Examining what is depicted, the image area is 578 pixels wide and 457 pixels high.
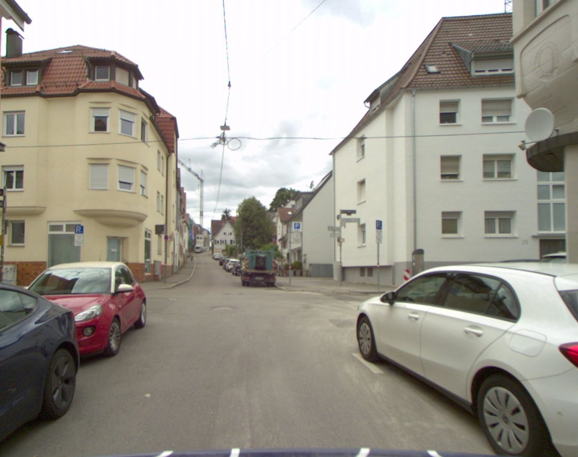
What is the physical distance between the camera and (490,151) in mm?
20423

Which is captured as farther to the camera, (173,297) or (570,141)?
(173,297)

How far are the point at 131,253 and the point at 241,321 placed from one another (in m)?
13.7

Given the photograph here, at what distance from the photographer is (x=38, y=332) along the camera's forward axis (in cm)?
339

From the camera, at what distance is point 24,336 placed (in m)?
3.10

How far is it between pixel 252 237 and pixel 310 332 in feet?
181

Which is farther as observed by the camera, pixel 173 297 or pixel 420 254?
pixel 420 254

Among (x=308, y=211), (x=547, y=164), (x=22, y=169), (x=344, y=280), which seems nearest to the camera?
(x=547, y=164)

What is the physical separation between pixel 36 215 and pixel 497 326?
73.4 feet

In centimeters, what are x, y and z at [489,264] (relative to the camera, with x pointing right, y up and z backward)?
(933, -180, -1986)

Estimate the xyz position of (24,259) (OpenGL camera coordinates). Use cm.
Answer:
(-1463, -164, -1911)

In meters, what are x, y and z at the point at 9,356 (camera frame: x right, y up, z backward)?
(-2.29, -1.03, -2.76)

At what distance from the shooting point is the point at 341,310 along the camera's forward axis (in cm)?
1203

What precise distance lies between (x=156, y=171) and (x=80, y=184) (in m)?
7.09

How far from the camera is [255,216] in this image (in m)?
63.4

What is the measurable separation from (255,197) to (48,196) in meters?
46.9

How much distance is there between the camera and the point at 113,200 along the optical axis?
63.6ft

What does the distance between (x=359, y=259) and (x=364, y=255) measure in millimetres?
784

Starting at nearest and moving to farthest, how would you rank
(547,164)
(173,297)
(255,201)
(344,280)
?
(547,164)
(173,297)
(344,280)
(255,201)

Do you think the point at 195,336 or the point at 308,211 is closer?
the point at 195,336

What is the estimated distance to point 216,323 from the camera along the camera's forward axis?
9.00 metres

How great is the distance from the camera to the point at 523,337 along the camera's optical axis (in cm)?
297

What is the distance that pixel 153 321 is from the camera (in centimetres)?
924
